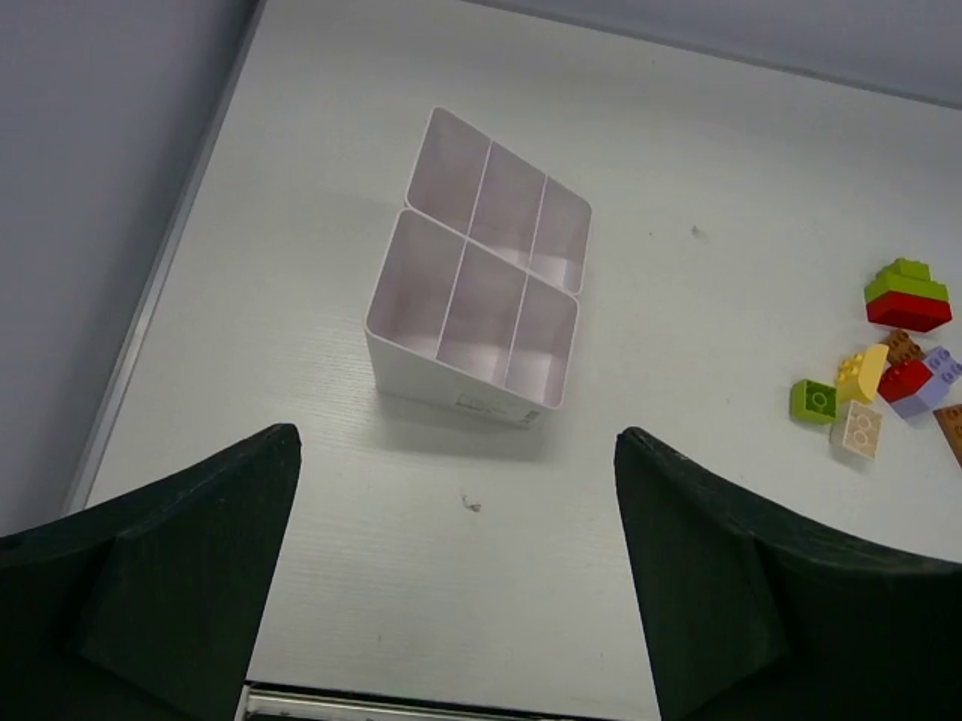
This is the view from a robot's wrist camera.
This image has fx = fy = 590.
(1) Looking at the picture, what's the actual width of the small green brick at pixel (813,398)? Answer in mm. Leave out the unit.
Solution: 39
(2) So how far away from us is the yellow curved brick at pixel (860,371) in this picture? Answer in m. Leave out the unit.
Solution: 0.519
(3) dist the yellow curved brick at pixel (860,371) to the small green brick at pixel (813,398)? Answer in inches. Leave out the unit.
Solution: 1.8
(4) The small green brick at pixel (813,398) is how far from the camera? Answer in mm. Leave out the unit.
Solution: 523
